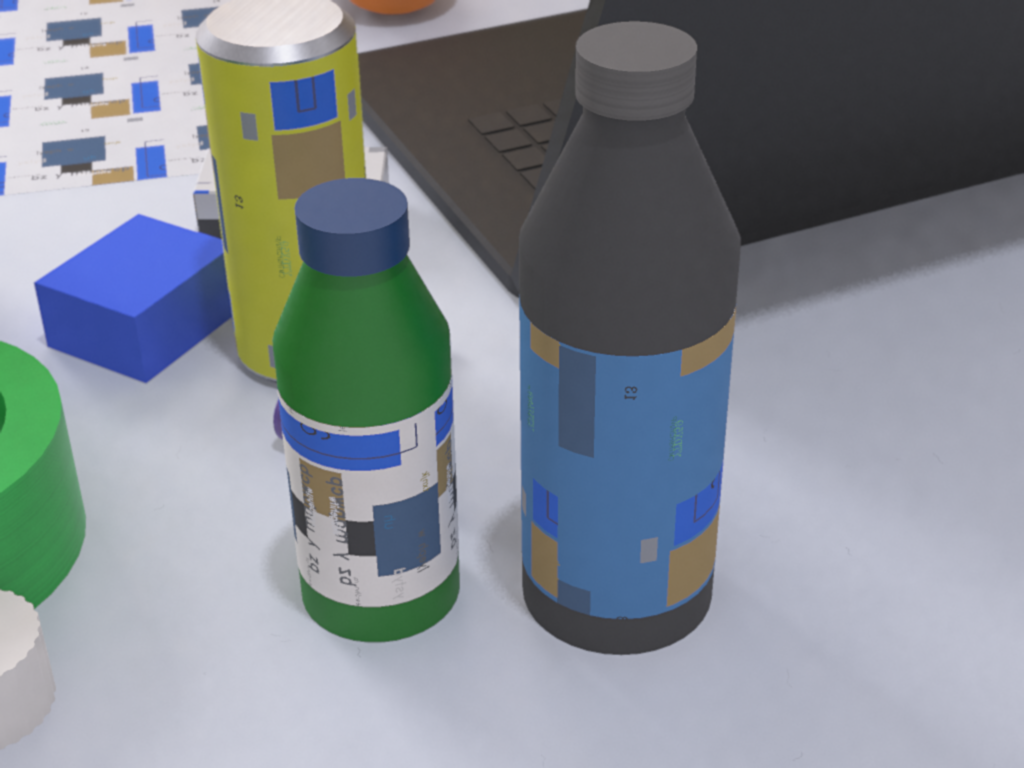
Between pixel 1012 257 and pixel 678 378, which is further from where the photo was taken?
pixel 1012 257

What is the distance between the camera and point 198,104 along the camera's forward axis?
0.793 metres

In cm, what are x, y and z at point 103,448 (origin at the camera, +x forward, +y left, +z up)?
(57.3, 14.3, -2.3)

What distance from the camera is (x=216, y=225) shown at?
0.680 meters

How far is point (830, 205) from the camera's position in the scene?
0.682 metres

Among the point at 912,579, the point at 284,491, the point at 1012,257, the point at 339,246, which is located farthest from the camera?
the point at 1012,257

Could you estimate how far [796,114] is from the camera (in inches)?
23.96

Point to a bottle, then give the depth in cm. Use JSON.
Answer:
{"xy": [367, 419], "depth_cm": 44.5}

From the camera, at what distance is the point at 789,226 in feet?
2.240

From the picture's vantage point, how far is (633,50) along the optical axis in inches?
15.92

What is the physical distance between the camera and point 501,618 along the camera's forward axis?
1.647 ft

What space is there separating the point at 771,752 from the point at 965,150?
1.077 ft

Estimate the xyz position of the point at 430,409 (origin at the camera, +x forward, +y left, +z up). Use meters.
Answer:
(0.454, 0.023, -0.007)

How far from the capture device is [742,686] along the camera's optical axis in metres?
0.478

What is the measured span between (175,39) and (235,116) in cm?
34.2

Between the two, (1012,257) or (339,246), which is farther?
(1012,257)

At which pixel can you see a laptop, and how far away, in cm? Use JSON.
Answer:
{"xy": [757, 113], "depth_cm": 59.7}

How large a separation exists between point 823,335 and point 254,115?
23.3cm
